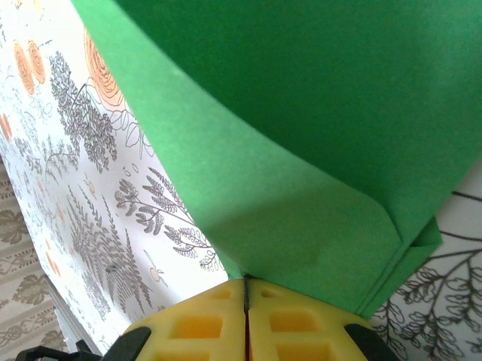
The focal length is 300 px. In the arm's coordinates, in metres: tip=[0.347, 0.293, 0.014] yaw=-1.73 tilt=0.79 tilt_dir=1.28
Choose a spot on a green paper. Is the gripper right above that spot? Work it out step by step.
Green paper: at (301, 113)
Going straight down, the gripper lands at: (250, 289)
Offset right in the picture ~ 0.019 m
Offset up in the picture ~ 0.058 m
Picture right, in the arm's axes = (cos(yaw), sin(yaw)) = (cos(-1.73), sin(-1.73)) = (-0.159, -0.987)
Picture up, in the arm's axes = (-sin(yaw), cos(yaw)) = (0.987, -0.159)
Move = offset right * picture right + offset up * picture up = 0.019 * (-0.159, -0.987) + 0.058 * (0.987, -0.159) = (0.054, -0.028) m
New position = tip + move = (0.347, 0.293) + (0.054, -0.028) = (0.401, 0.265) m
Distance to move = sqrt(0.054**2 + (-0.028)**2) = 0.061 m
Lined up (within 0.02 m)? 0.061 >= 0.02, so no
